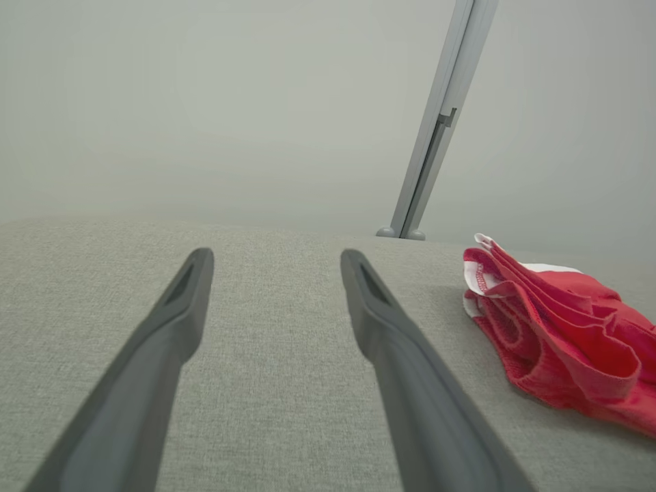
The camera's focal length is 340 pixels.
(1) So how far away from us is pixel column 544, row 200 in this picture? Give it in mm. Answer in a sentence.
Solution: The estimated depth of pixel column 544, row 200 from the camera is 782 millimeters.
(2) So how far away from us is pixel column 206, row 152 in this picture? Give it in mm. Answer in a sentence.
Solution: The estimated depth of pixel column 206, row 152 from the camera is 657 millimeters.
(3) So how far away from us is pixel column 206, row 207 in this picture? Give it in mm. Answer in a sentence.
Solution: The estimated depth of pixel column 206, row 207 from the camera is 717 millimeters.
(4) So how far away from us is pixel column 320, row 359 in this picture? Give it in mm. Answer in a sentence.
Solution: The estimated depth of pixel column 320, row 359 from the camera is 248 millimeters.
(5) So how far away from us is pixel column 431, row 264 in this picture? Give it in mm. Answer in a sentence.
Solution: The estimated depth of pixel column 431, row 264 from the camera is 402 millimeters.
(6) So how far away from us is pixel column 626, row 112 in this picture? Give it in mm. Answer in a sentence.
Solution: The estimated depth of pixel column 626, row 112 from the camera is 697 millimeters.
